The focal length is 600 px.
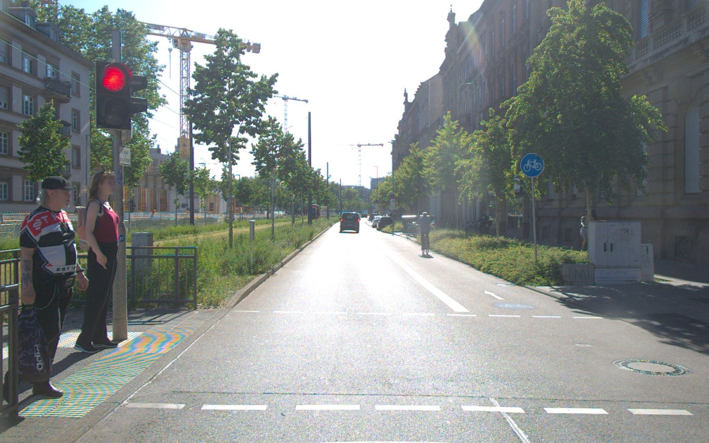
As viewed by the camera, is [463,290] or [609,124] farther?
[609,124]

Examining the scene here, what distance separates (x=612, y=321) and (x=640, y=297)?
9.03 ft

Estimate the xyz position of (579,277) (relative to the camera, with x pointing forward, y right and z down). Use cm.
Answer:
(1456, 544, 131)

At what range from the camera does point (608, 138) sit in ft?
51.7

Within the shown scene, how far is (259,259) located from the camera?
15480 mm

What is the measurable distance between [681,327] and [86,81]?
193 ft

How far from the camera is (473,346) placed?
735cm

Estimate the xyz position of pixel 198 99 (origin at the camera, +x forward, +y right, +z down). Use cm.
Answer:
(1582, -409, -304)

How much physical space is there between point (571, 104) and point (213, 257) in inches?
370

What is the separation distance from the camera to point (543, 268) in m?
15.1

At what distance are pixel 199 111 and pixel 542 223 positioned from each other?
22.8 metres

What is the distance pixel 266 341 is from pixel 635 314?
6242 millimetres

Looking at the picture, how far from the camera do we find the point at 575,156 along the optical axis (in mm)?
14878

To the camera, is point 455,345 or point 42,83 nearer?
point 455,345

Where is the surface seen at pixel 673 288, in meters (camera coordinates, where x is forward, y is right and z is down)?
(12.73, 6.74, 1.35)

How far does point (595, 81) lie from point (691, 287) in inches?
222

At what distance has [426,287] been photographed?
529 inches

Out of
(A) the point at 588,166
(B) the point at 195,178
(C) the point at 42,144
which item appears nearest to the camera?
(A) the point at 588,166

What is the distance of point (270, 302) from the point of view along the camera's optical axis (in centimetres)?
1081

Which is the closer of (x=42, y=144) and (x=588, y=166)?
(x=588, y=166)

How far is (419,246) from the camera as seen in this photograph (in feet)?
106

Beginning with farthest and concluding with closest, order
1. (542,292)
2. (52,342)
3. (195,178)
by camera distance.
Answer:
(195,178) → (542,292) → (52,342)

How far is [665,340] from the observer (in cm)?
792
